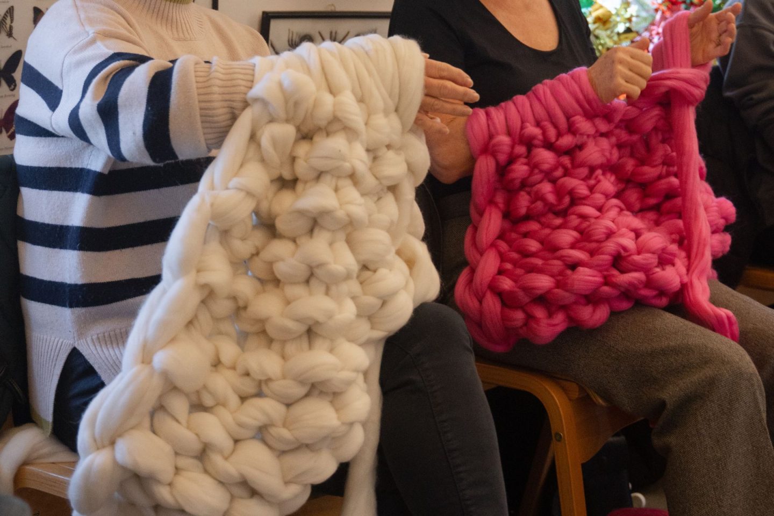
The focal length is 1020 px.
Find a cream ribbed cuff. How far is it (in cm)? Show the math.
Position in the image: (222, 96)
Edge pixels: (209, 147), (230, 61)
Apparent span = √((230 − 209)² + (147 − 61)²) = 89 px
Physical span ≈ 11.7 cm
Distance = focal length × physical span / apparent span = 1020 × 11.7 / 89 = 134.1 cm
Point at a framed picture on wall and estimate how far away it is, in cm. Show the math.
Position in the image: (318, 26)
Edge pixels: (261, 31), (388, 22)
Apparent span = √((388 − 261)² + (31 − 22)²) = 127 px
Physical span ≈ 32.5 cm
Distance = focal length × physical span / apparent span = 1020 × 32.5 / 127 = 261.0 cm
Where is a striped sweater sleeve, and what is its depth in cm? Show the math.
Position in the image: (141, 100)
Edge pixels: (22, 81), (245, 107)
Apparent span = √((245 − 22)² + (107 − 81)²) = 225 px
Physical span ≈ 29.7 cm
Distance = focal length × physical span / apparent span = 1020 × 29.7 / 225 = 134.6 cm
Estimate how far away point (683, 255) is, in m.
1.811
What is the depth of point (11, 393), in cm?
159.5
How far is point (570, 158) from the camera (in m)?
1.797
